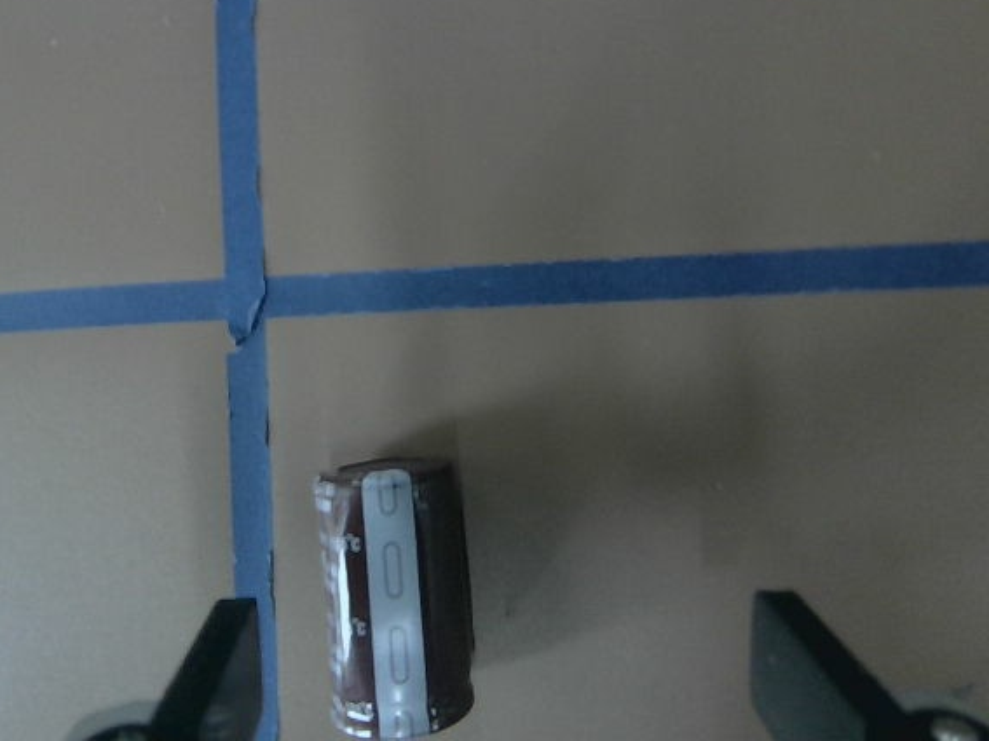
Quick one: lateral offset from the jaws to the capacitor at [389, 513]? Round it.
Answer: 0.02 meters to the left
